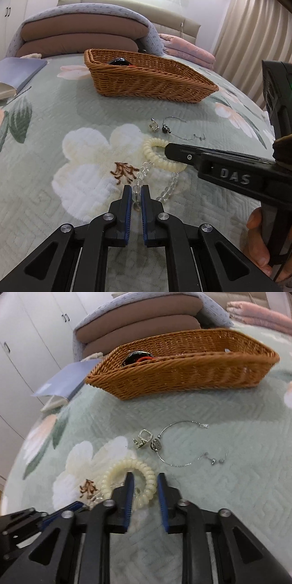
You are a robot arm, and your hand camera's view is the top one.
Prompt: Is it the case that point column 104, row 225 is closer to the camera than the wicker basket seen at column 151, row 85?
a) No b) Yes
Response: b) Yes

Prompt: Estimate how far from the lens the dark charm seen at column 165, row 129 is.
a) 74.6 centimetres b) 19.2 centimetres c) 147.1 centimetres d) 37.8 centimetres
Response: b) 19.2 centimetres

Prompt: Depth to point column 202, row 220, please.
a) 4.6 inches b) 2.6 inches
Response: a) 4.6 inches

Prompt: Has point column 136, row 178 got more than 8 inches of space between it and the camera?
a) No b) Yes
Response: a) No

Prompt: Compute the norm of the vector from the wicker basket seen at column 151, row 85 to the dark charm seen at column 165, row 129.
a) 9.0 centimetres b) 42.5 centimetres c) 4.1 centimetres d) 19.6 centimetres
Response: a) 9.0 centimetres

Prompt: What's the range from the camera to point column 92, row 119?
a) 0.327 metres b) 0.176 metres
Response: b) 0.176 metres

